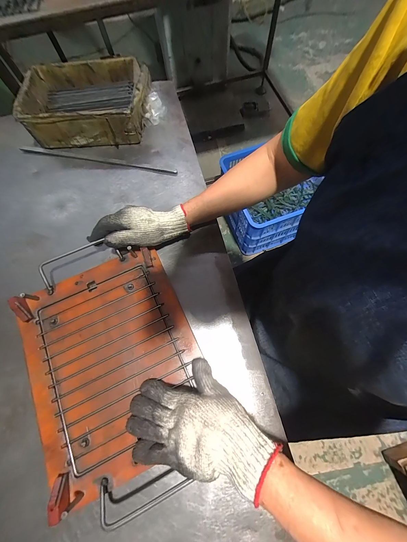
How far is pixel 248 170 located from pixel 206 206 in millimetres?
89

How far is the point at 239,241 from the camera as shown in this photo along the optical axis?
44.66 inches

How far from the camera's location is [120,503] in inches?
11.15

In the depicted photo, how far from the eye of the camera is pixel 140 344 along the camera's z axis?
0.34 m

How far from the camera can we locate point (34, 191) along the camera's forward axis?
45.1cm

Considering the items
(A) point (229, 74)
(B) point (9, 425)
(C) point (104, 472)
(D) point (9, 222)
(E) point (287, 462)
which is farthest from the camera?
(A) point (229, 74)

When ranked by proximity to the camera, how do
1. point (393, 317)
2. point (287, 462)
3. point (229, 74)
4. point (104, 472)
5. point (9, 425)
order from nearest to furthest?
point (393, 317)
point (287, 462)
point (104, 472)
point (9, 425)
point (229, 74)

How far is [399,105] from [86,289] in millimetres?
431

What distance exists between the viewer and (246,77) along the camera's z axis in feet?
4.92

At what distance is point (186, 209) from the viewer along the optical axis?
363 millimetres

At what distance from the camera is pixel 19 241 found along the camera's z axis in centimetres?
41.7

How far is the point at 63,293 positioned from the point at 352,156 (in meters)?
0.44

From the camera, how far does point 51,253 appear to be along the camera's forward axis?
41.0 centimetres

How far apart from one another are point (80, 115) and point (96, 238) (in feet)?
0.85

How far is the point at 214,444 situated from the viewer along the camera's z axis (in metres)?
0.23

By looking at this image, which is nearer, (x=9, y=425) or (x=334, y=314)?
(x=334, y=314)

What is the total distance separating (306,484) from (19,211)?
0.62m

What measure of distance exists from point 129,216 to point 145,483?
1.242ft

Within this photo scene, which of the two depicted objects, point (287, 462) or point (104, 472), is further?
point (104, 472)

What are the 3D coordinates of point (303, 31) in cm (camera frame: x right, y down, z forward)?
(79.7, -190.3, 171.8)

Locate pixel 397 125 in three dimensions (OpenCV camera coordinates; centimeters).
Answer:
(14.7, -11.0, 16.3)

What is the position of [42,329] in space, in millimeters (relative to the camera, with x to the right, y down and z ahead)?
(-259, 94, 346)

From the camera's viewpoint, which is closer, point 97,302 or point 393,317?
point 393,317
